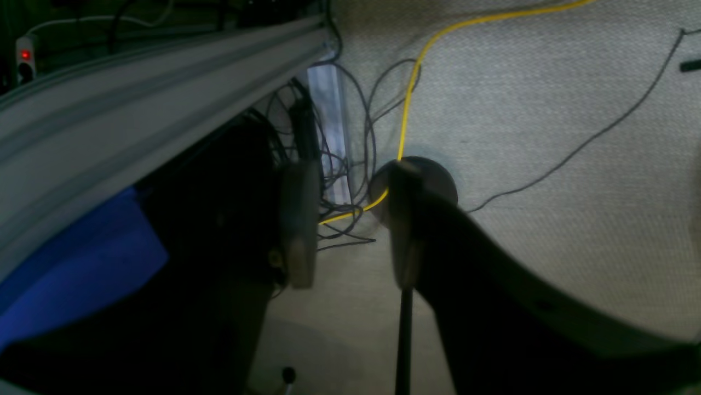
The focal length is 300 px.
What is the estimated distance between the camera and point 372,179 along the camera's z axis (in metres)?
0.695

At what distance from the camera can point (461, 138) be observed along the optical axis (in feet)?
2.013

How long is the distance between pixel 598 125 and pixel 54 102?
28.93 inches

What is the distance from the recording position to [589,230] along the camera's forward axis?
0.673 meters

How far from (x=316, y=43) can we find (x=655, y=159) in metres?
0.668

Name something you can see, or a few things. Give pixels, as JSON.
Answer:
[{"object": "yellow cable", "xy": [408, 104]}]

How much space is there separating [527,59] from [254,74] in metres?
0.476

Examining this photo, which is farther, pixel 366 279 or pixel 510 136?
pixel 366 279

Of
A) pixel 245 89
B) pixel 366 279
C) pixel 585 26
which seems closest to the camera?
pixel 245 89

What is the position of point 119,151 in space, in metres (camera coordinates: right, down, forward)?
(-0.127, -0.025, 0.163)

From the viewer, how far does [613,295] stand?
2.494 feet

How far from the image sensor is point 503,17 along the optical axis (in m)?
0.493

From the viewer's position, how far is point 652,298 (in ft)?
2.439

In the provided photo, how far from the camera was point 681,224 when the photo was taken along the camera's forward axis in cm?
62.7

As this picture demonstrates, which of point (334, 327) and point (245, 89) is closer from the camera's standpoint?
point (245, 89)

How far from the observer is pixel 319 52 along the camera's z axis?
48.4 cm

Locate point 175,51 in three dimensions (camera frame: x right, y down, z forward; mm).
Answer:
(-119, -99, 202)

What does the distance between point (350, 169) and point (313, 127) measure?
0.130 meters
